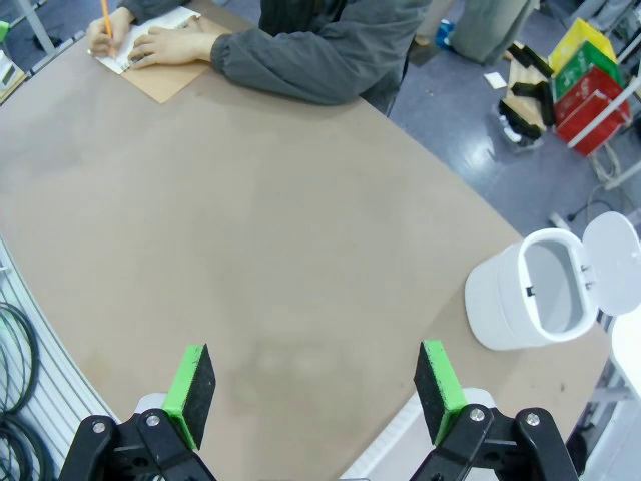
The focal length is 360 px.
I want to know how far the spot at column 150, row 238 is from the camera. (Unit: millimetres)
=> 462 mm
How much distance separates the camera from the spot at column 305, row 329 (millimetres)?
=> 449 mm
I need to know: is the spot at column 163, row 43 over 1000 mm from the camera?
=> no
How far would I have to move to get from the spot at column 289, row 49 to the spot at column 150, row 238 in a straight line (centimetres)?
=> 33.8 cm
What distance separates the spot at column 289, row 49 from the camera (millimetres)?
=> 482 mm
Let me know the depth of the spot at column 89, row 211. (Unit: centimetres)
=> 46.3 cm
